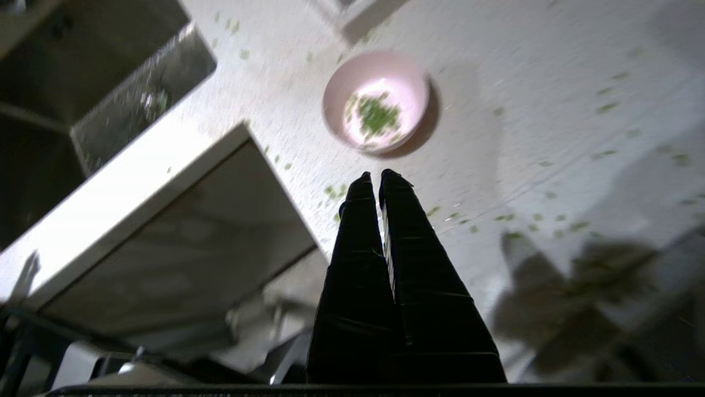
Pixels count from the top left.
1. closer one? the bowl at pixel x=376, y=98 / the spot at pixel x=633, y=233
It looks like the spot at pixel x=633, y=233 is nearer.
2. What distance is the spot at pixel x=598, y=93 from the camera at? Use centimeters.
I'd estimate 34.9 centimeters.
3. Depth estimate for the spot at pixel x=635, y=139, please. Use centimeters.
It's 33.0 centimeters away.
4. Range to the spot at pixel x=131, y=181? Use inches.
Looks like 20.6 inches.
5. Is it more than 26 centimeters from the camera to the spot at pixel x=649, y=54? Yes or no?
Yes.
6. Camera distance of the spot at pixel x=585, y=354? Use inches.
12.3 inches or so.
